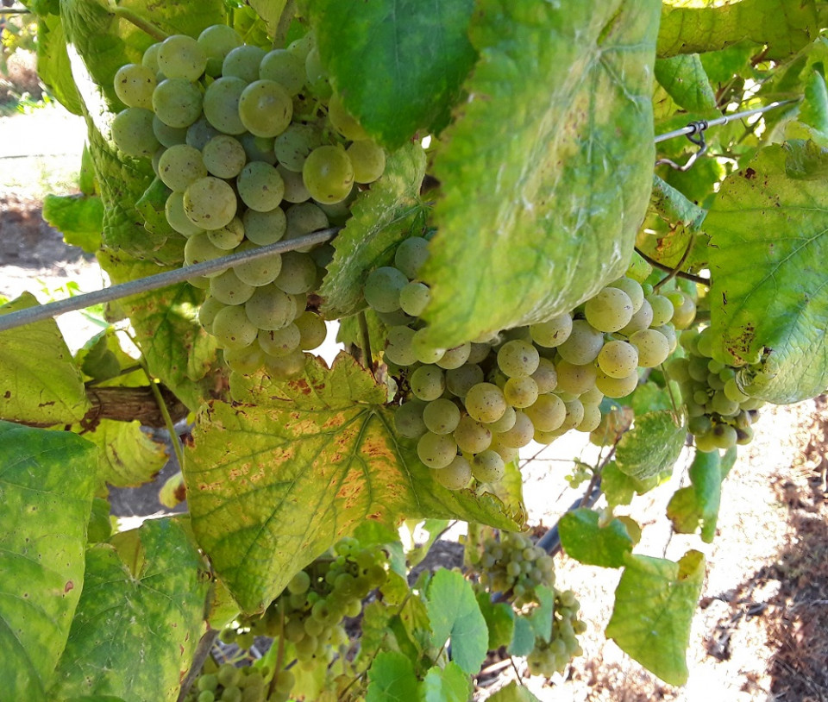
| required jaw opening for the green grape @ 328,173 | 15 millimeters |
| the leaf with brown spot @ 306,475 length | 118 millimeters |
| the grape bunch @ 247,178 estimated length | 95 millimeters |
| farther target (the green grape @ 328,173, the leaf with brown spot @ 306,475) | the leaf with brown spot |
